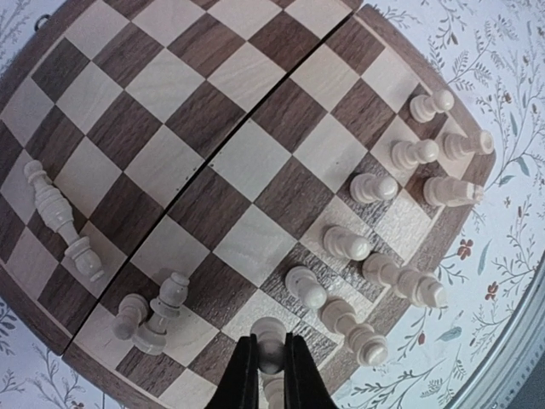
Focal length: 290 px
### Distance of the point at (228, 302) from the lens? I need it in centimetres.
About 13.8 cm from the camera.

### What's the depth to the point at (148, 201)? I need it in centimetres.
Around 13.1 cm.

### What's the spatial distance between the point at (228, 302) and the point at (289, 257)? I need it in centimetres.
roughly 3.8 cm

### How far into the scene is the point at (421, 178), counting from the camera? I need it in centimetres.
About 15.5 cm.

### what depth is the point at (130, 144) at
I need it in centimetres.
The point at (130, 144) sits about 12.9 cm away.

